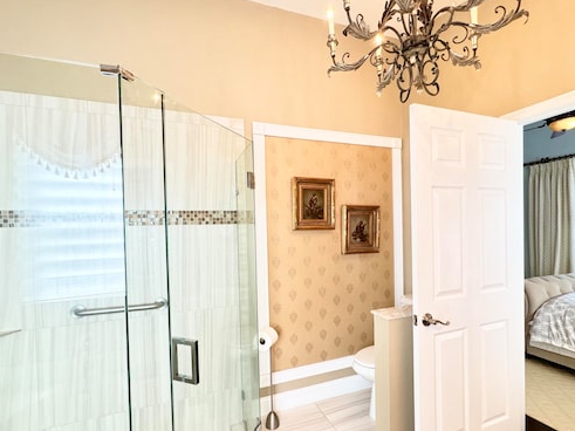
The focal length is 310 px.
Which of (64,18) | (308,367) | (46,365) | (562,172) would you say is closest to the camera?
(46,365)

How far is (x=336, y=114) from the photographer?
8.75 feet

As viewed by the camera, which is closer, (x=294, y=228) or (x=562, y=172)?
(x=294, y=228)

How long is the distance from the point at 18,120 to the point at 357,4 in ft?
7.64

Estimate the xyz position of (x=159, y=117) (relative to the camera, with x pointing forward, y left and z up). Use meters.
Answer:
(1.84, 0.72, 0.55)

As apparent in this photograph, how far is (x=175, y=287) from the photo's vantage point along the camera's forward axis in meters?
1.83

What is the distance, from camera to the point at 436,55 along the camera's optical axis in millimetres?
1346

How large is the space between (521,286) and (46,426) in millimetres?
2898

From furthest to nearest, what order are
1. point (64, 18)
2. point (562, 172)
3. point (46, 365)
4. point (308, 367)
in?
point (562, 172) → point (308, 367) → point (64, 18) → point (46, 365)

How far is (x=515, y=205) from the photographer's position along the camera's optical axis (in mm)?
1919

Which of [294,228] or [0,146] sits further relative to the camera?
[294,228]

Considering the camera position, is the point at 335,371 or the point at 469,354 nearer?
the point at 469,354

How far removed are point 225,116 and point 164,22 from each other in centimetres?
71

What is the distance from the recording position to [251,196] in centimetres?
224

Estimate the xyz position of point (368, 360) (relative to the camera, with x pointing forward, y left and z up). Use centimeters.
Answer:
(206, -56, -101)

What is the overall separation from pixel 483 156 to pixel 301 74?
1.48 metres

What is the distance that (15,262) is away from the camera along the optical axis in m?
1.69

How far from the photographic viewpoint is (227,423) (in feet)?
6.18

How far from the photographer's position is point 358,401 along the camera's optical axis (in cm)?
242

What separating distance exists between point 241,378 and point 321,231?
1246 mm

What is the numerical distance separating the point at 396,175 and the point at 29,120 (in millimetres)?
2599

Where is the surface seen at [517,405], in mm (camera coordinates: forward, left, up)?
(1818, -1444, -1199)

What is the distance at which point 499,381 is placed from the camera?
177cm
